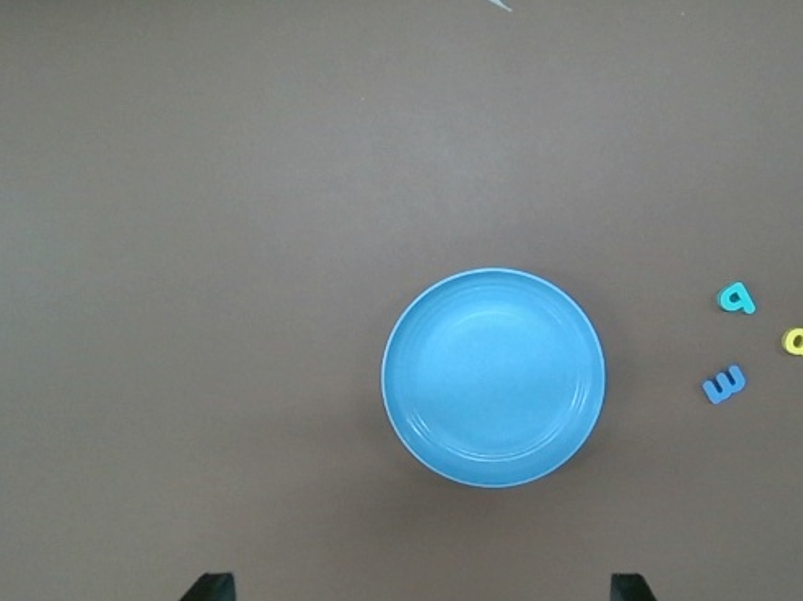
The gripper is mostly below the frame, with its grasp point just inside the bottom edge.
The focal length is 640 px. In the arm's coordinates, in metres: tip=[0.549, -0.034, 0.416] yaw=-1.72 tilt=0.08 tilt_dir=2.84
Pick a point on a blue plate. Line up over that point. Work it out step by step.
Blue plate: at (493, 376)
Going straight down, the gripper lands at: (459, 337)
Offset right in the picture ≈ 0.030 m
Offset up in the picture ≈ -0.036 m
Picture right, in the arm's axes = (cos(yaw), sin(yaw)) = (cos(-1.72), sin(-1.72)) = (-0.149, -0.989)
Picture up, in the arm's axes = (-sin(yaw), cos(yaw)) = (0.989, -0.149)
Move = offset right × picture right + offset up × picture up = 0.030 × (-0.149, -0.989) + (-0.036) × (0.989, -0.149) = (-0.040, -0.024) m
Target = tip + move = (0.549, -0.034) + (-0.040, -0.024) = (0.509, -0.058) m
Distance to move = √((-0.040)² + (-0.024)²) = 0.047 m
Lined up before moving (within 0.02 m)? 0.047 ≥ 0.02, so no
